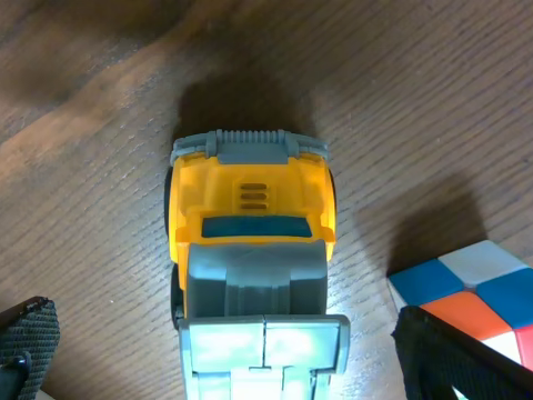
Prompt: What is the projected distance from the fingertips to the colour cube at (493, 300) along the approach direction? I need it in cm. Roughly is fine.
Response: 4 cm

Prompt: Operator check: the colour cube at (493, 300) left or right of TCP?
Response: right

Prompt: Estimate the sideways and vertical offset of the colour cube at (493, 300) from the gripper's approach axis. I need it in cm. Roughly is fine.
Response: 10 cm right, 2 cm down

